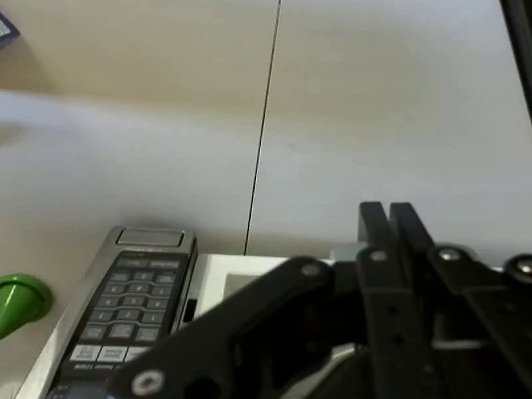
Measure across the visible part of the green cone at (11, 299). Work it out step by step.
Actual span ≈ 6.4 cm
Edge pixels: (0, 277), (25, 324)
Apparent span = √((25 − 0)² + (324 − 277)²) = 53 px
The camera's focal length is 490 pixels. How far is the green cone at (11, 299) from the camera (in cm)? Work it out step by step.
Depth = focal length × actual span / apparent span = 490 × 6.4 / 53 = 59.2 cm
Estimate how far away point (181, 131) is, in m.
0.504
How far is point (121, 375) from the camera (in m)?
0.087
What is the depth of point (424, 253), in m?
0.136
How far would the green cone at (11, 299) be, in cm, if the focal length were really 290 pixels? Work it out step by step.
Depth = focal length × actual span / apparent span = 290 × 6.4 / 53 = 35.0 cm
